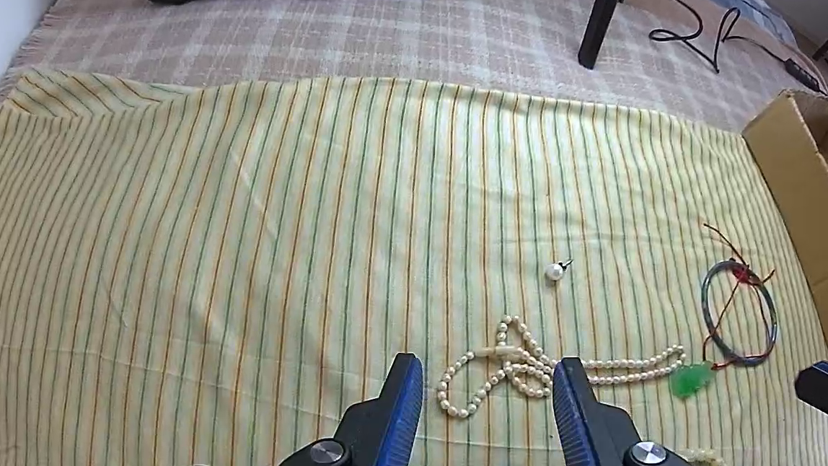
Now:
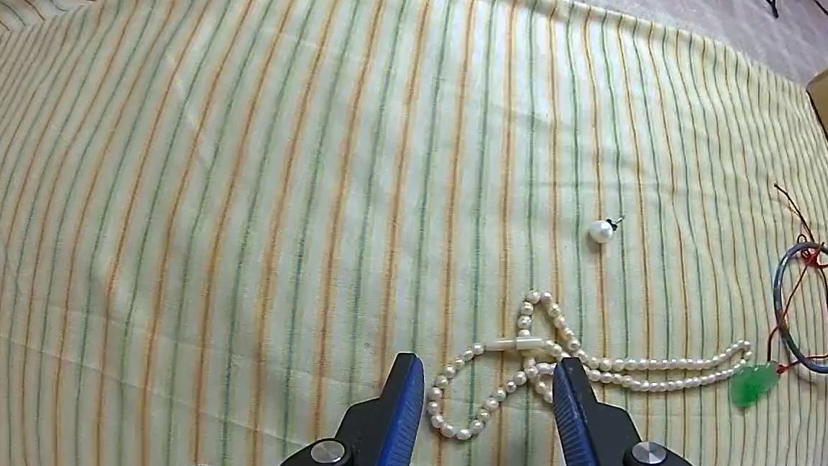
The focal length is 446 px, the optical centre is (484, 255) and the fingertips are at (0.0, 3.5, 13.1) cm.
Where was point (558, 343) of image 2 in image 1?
[526, 350]
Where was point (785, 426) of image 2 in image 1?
[726, 412]
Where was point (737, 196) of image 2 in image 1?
[669, 235]
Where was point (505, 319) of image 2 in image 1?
[488, 334]
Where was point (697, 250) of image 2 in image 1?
[633, 280]
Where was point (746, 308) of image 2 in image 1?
[679, 321]
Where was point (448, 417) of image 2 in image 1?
[452, 401]
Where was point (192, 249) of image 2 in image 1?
[269, 294]
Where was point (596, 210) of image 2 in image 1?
[551, 256]
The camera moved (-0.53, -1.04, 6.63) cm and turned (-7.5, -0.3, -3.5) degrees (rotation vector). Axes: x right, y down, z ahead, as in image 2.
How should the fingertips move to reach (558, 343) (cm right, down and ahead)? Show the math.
In image 1: (526, 350)
Lens distortion: small
Corrected for the turn = (526, 350) rotated by (7.5, 0.3, 3.5) degrees = (524, 293)
Shift in y = 293 - 343 = -50 px
Pixels from centre = 293 - 255 = 38 px
Depth = (focal length × move down - pixels from centre × move ahead) / shift = (446 × (-1.04) - 38 × 6.63) / (-50) = (-463.84 - 251.94) / (-50) = -715.78 / (-50) = 14.3 cm
Right of the camera = (x - centre x) × depth / focal length = (558 - 484) × 14.3 / 446 = 2.4 cm
Down from the camera = (y - centre y) × depth / focal length = (343 - 255) × 14.3 / 446 = 2.8 cm
From the fingertips = (right, down, depth) - fingertips = (2.4, 2.8, 14.3) - (0.0, 3.5, 13.1) = (2.4, -0.7, 1.2) cm
Between the fingers? maybe
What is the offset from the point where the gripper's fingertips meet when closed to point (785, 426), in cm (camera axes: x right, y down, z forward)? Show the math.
In image 1: (726, 412)
Lens distortion: too large to triangulate
Depth by eye ≈ 16.6 cm
Right of the camera ≈ 14.4 cm
Down from the camera ≈ 8.2 cm
From the fingertips = (right, down, depth) - fingertips = (14.4, 8.2, 16.6) - (0.0, 3.5, 13.1) = (14.4, 4.7, 3.5) cm
Between the fingers? no
